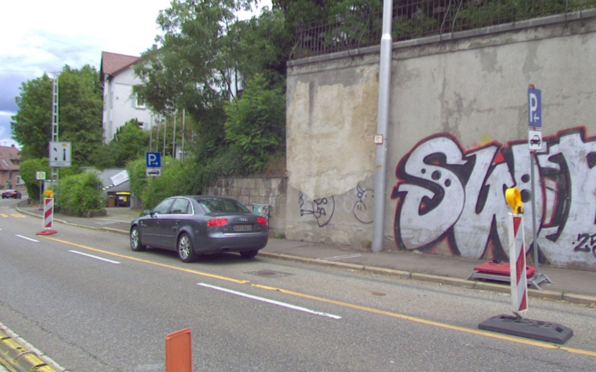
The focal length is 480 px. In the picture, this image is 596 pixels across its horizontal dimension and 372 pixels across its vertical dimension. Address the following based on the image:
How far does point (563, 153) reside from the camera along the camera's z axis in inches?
318

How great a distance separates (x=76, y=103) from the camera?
1906 inches

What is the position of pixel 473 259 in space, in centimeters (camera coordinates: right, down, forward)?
(346, 140, 927)

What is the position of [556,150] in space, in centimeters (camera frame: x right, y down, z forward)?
(459, -61, 821)

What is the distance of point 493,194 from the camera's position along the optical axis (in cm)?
900

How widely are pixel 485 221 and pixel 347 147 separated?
387 cm

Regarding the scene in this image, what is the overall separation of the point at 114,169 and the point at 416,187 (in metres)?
43.2

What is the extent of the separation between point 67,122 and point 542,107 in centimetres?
4844

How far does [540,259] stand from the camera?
27.8ft

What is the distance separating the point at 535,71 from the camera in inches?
330

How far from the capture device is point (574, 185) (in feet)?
26.1

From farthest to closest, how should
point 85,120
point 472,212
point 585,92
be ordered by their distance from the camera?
point 85,120 → point 472,212 → point 585,92

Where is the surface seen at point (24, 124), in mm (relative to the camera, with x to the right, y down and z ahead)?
(-25980, -5791, 48078)

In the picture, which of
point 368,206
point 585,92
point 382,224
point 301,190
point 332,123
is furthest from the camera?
point 301,190

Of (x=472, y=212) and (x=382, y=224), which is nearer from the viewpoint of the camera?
(x=472, y=212)

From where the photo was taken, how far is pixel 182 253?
413 inches

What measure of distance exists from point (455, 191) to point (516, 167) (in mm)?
1321

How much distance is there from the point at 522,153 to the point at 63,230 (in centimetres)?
1790

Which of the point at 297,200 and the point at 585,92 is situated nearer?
the point at 585,92

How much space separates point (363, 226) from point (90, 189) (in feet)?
69.7

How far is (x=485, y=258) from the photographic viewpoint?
913cm

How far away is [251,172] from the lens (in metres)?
14.7

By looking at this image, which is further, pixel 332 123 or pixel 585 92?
pixel 332 123
